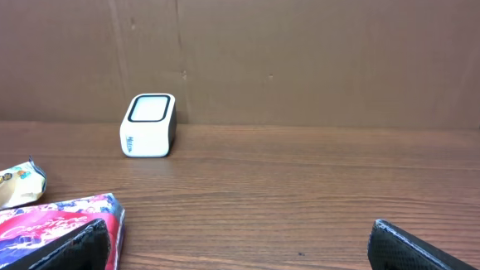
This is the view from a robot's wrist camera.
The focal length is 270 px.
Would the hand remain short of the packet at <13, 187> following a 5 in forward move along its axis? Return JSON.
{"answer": true}
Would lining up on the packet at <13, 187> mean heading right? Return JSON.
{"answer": false}
